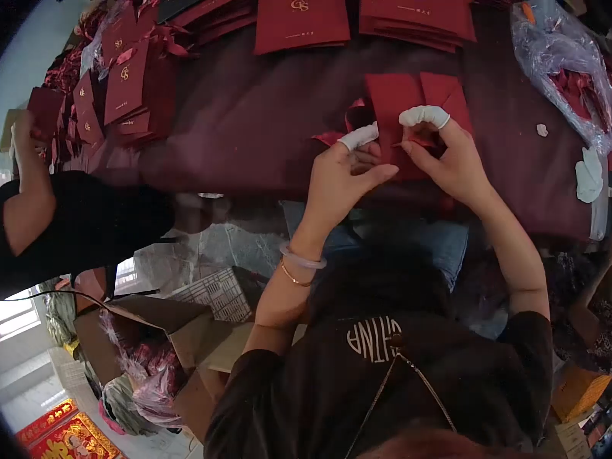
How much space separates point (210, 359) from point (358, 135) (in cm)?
73.7

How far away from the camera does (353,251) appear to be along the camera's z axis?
515 mm

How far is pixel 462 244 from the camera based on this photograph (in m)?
0.482

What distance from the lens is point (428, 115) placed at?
18.6 centimetres

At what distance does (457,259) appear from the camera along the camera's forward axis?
47.7cm

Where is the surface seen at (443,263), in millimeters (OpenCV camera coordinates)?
(318, 77, 476)

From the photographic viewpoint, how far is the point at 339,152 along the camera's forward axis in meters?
0.244

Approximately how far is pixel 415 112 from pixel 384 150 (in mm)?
63

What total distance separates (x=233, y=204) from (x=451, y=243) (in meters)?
0.930

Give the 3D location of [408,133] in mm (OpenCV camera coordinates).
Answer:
(112, -107, 227)

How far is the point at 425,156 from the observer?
219 millimetres

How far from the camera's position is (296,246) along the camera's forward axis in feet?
0.916

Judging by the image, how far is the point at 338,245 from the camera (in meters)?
0.529

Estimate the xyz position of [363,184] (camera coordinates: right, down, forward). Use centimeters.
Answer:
(6.4, -5.0, 25.4)

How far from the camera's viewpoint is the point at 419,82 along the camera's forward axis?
0.744 feet

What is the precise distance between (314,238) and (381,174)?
0.356 ft
